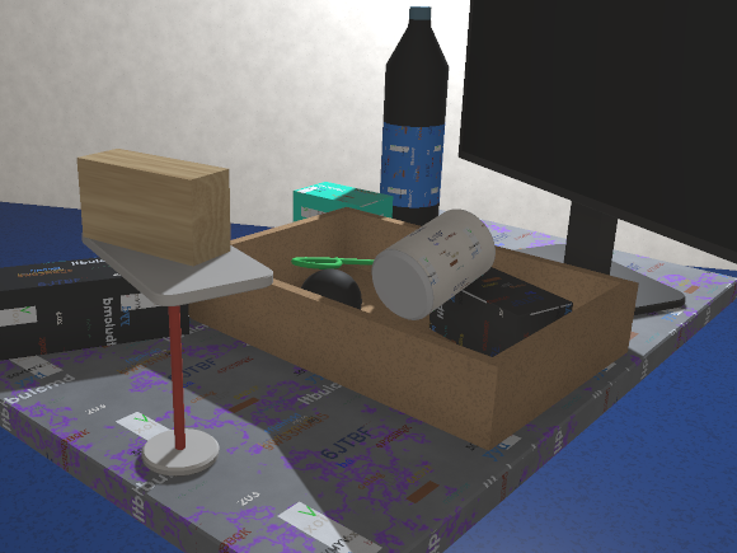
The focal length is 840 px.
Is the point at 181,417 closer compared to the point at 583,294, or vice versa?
the point at 181,417

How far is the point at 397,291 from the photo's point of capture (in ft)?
2.648

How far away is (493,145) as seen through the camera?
1.166 meters

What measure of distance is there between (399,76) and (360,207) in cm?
20.2

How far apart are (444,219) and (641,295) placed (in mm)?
302

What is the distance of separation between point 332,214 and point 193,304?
229mm

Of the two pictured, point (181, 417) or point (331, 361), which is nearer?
point (181, 417)

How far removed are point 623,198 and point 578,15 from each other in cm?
21.8

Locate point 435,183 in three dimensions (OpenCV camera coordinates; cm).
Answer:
(9.5, -13.2, 121.5)

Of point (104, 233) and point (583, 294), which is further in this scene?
point (583, 294)

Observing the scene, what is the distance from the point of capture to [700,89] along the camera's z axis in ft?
2.783

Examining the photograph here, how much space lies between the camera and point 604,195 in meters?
0.986

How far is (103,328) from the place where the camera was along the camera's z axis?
0.828m

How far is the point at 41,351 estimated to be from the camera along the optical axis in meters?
0.809

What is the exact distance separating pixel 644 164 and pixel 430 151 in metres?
0.341

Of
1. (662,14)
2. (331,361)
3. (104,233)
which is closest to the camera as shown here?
(104,233)

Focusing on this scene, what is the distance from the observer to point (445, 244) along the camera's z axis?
0.805 m

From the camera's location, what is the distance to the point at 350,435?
0.700 meters

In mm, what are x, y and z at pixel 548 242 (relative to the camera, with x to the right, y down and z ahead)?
(253, -48, 1214)

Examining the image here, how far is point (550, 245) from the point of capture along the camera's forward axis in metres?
1.165

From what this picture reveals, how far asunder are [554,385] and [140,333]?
1.338 ft

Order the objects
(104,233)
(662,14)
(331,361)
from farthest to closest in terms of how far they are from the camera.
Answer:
(662,14)
(331,361)
(104,233)

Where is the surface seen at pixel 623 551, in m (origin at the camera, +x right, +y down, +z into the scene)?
(0.467, 0.505, 1.594)
